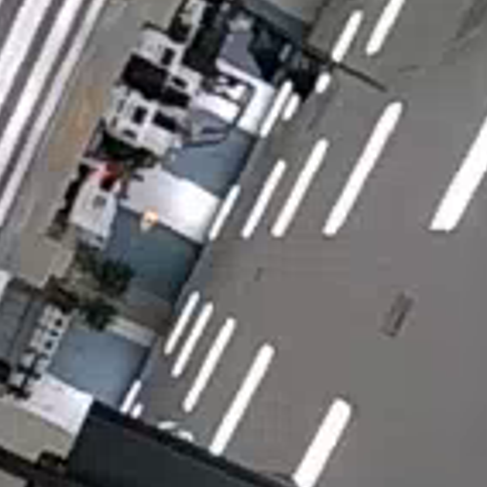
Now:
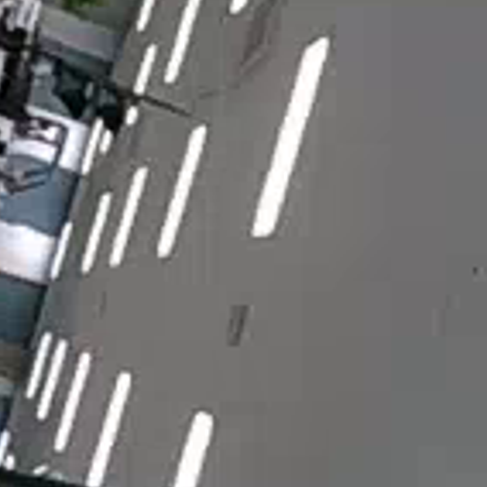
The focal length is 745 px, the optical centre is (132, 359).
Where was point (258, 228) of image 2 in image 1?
[439, 220]
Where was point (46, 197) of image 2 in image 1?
[219, 156]
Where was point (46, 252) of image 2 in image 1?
[209, 211]
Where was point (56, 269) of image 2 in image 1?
[216, 230]
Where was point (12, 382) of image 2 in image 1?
[153, 334]
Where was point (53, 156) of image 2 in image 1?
[234, 115]
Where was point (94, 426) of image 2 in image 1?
[226, 393]
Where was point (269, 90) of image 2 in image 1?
[480, 74]
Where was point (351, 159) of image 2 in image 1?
out of view
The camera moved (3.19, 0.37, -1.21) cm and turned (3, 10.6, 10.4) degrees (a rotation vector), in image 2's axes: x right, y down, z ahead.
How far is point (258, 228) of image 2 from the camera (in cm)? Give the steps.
In image 1: (439, 220)
Lens distortion: small
Corrected for the turn = (439, 220) rotated by (-3, -10.6, -10.4) degrees = (262, 228)
Parallax in x = 262 - 258 = 4 px, too small to triangulate
Depth by eye ≈ 443.5 cm
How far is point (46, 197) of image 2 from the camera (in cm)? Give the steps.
In image 1: (219, 156)
Lens distortion: small
Corrected for the turn = (219, 156) rotated by (-3, -10.6, -10.4) degrees = (47, 198)
Parallax in x = 47 - 46 = 1 px, too small to triangulate
Depth by eye ≈ 977.2 cm
